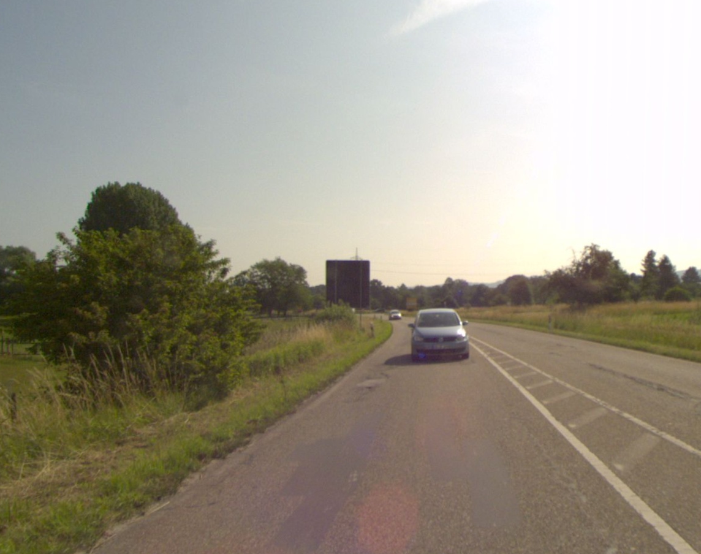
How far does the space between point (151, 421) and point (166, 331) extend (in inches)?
95.9

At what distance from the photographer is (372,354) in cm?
2108

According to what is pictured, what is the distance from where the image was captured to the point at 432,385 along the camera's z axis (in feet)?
39.4

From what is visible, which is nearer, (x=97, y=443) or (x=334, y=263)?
(x=97, y=443)

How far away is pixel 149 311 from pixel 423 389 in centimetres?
556

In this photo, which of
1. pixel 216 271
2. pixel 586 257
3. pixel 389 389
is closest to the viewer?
pixel 389 389

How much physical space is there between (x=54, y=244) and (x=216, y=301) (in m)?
3.27

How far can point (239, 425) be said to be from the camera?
8513 mm

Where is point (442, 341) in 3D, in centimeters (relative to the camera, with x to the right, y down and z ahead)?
(278, 189, 1610)

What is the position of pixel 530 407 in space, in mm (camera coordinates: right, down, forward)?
(2928, 2112, 8512)

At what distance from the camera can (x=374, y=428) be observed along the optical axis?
26.3 ft

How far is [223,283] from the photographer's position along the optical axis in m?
13.9

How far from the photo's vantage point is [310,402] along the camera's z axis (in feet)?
35.3

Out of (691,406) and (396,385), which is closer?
(691,406)

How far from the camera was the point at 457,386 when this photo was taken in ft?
37.8

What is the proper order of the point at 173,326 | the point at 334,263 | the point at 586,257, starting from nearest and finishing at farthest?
the point at 173,326 < the point at 334,263 < the point at 586,257

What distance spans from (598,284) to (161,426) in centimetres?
5056

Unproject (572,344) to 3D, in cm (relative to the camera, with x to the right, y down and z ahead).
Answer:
(868, 260, 2037)

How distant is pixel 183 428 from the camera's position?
9.24m

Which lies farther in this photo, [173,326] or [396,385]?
[396,385]

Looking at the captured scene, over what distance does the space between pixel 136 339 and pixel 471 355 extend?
11.1m

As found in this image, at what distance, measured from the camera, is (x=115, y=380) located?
10461 mm

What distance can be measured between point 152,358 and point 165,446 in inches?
122
